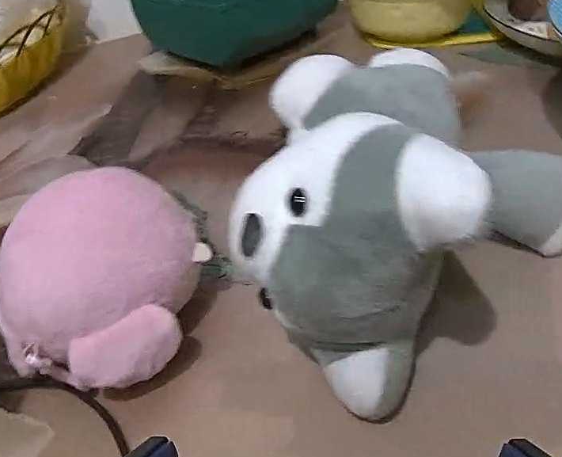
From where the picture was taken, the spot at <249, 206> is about 24 cm away.
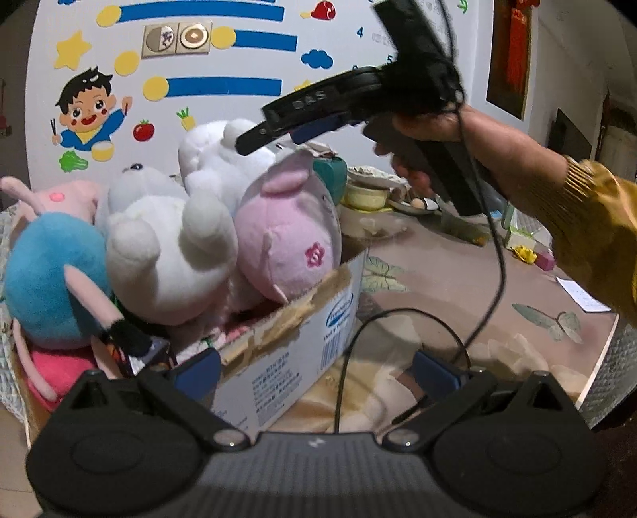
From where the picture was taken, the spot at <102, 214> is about 18 cm away.
